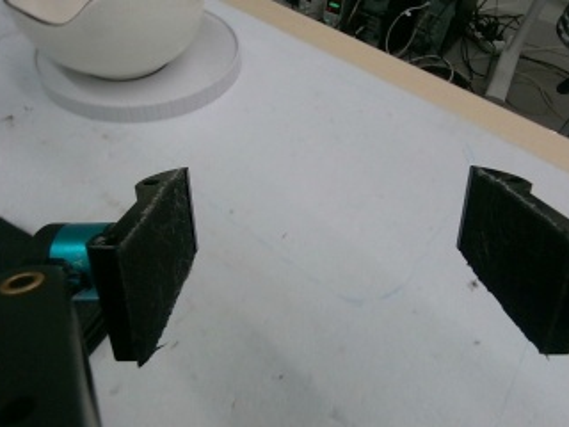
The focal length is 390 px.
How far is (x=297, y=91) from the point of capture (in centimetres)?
32.9

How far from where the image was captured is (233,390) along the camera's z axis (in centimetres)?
18.6

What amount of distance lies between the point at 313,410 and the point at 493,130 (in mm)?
279

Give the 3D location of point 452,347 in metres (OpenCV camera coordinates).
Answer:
(0.090, 0.072, 0.203)

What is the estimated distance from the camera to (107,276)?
0.242 feet

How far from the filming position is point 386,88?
0.340m

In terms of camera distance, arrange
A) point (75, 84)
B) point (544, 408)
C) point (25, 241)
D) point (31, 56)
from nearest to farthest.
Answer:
point (544, 408)
point (25, 241)
point (75, 84)
point (31, 56)

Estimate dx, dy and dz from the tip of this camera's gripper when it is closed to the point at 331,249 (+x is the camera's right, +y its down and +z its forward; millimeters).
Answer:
(17, 16, 124)

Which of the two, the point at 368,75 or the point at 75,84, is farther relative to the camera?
the point at 368,75

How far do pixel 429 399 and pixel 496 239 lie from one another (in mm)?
126

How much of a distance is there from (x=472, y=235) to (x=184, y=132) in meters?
0.233

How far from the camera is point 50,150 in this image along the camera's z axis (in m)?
0.274

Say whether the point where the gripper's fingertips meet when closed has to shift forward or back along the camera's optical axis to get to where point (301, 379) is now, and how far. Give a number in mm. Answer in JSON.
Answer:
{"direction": "forward", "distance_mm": 78}

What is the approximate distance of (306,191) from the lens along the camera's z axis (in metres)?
0.263

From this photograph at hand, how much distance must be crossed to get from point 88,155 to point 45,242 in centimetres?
21.3

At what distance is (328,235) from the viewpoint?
0.795ft

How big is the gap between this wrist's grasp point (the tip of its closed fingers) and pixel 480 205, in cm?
4.3

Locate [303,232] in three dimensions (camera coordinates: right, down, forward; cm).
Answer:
(1.2, 1.2, 24.3)

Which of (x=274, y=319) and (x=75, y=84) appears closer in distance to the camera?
(x=274, y=319)

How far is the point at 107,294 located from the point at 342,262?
171 millimetres

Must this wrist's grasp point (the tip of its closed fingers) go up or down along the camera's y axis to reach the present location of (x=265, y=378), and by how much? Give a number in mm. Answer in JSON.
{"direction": "down", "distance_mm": 74}

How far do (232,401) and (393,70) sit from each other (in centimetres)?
33.6

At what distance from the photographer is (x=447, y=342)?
204 millimetres

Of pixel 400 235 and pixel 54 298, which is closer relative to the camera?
pixel 54 298

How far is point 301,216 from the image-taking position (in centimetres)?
25.0

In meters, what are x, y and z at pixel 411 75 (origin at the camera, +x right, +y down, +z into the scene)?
(0.127, -0.138, 0.381)

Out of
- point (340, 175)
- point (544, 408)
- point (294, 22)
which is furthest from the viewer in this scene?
point (294, 22)
